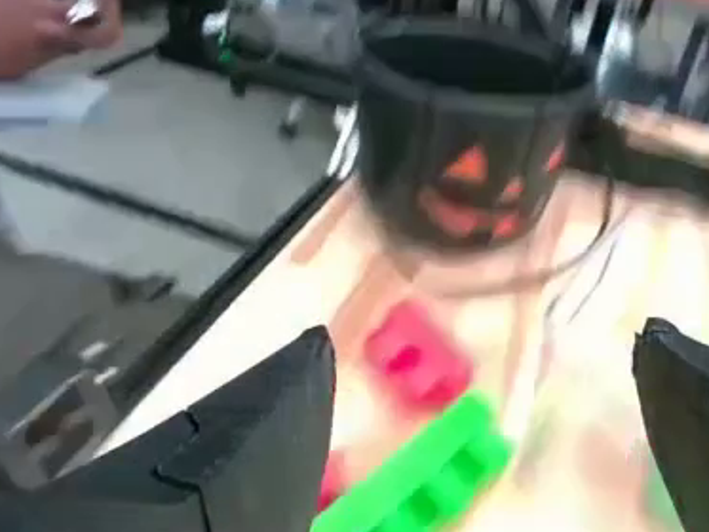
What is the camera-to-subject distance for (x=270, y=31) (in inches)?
27.23

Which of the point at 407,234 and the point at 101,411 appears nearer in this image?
the point at 101,411

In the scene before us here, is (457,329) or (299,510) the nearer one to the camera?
(299,510)

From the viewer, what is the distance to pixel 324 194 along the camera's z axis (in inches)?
20.14

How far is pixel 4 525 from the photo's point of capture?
1.53 inches

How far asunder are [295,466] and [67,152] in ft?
7.560

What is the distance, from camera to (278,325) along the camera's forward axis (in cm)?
39.7

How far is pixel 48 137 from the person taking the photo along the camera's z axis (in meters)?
2.229

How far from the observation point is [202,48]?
26.76 inches

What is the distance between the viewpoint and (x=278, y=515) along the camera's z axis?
80mm

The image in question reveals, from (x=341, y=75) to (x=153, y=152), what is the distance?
1.682m

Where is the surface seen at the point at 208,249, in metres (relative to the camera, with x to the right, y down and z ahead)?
(-0.393, -0.045, 1.766)

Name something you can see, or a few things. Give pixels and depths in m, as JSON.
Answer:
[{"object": "green brick", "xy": [405, 487], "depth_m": 0.281}, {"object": "red brick", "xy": [415, 354], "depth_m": 0.352}]

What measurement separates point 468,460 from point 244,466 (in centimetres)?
25.4

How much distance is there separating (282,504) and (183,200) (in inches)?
77.66

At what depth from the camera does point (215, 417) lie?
0.245 feet

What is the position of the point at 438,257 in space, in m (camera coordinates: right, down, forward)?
(0.063, -0.006, 0.454)

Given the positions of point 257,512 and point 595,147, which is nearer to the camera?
point 257,512
